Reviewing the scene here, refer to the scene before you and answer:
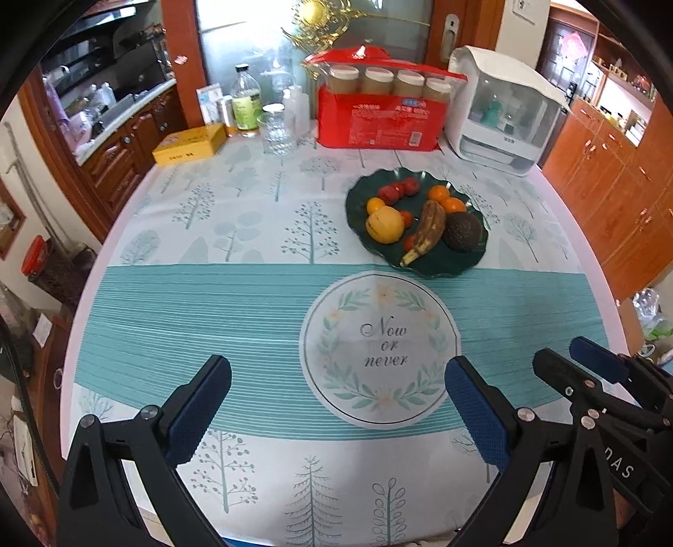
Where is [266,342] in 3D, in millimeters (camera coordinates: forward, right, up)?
(301, -83, -69)

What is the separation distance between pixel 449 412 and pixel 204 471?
29.8 centimetres

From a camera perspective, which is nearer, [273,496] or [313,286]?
[273,496]

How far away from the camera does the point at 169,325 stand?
305mm

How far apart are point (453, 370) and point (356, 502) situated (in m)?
0.226

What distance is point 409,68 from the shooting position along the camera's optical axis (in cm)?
36.5

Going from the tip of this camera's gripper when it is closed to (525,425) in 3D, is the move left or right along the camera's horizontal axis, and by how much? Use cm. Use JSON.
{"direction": "right", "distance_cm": 5.9}

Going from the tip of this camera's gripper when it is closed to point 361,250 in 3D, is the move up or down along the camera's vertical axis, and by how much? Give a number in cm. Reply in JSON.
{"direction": "up", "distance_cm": 8.5}

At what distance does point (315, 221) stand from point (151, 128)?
1.725 metres

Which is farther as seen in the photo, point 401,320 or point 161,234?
point 161,234

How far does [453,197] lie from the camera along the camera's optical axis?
0.421 meters

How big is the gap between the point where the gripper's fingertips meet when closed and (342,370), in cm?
16.9

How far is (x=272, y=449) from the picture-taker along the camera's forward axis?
0.237 meters

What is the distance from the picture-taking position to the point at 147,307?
31.6cm

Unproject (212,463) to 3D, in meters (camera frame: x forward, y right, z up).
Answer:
(0.219, -0.140, -0.205)

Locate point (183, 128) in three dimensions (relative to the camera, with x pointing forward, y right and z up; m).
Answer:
(1.550, -1.232, 1.264)

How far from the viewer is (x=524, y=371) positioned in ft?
0.919

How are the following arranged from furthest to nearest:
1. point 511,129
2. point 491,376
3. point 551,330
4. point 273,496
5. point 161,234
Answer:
point 511,129 > point 161,234 > point 551,330 > point 491,376 > point 273,496

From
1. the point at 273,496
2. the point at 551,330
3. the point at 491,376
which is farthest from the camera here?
the point at 551,330

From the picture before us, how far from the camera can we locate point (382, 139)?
1.645ft

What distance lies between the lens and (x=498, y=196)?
467mm

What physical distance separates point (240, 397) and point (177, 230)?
0.312 metres

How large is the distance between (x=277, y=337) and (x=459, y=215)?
307 mm

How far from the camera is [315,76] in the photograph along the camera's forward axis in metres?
0.529

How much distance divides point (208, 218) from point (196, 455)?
37.0 centimetres

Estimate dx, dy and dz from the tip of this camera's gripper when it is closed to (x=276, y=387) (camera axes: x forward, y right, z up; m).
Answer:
(0.144, -0.067, -0.082)

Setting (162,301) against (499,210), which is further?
(499,210)
